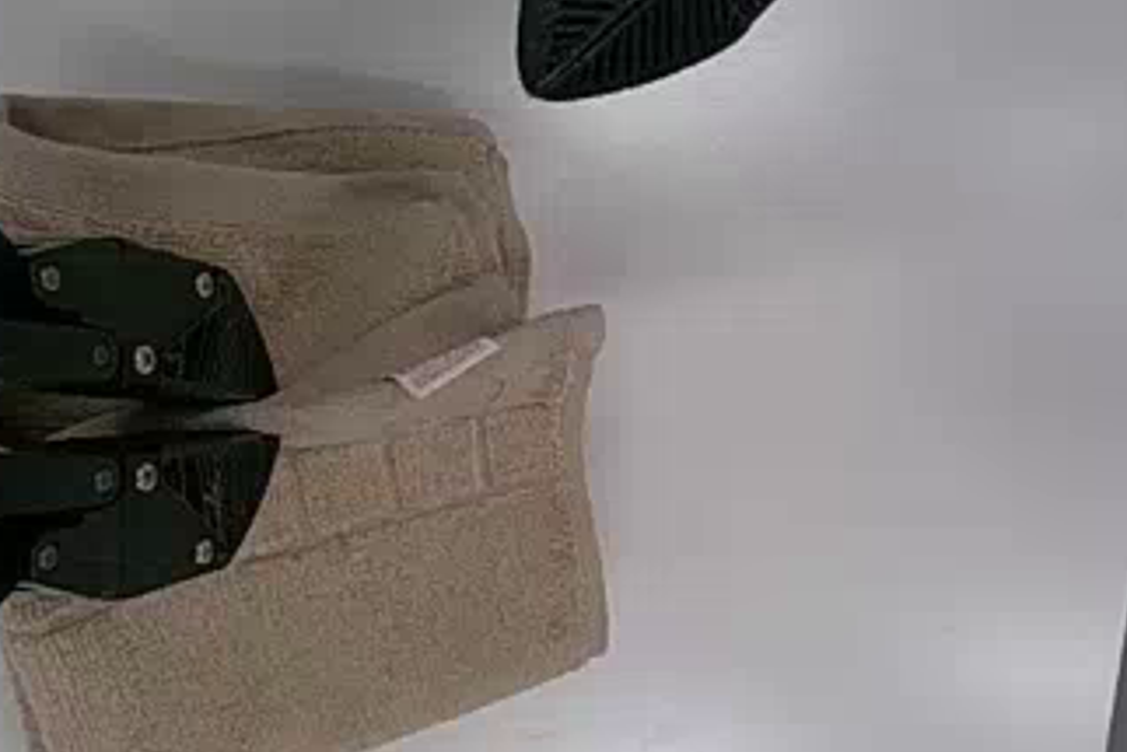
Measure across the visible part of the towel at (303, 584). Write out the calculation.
Actual size ≈ 18.3 cm
Opposite edges: (9, 653), (589, 519)
Size in pixels = √((589 - 9)² + (653 - 519)²) = 595 px
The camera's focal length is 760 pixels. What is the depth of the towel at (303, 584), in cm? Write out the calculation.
Depth = focal length · actual size / size in pixels = 760 · 18.3 / 595 = 23.4 cm
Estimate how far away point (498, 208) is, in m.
0.27
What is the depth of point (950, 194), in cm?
38.0
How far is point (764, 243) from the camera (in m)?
0.34
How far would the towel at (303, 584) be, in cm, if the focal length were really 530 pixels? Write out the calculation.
Depth = focal length · actual size / size in pixels = 530 · 18.3 / 595 = 16.3 cm
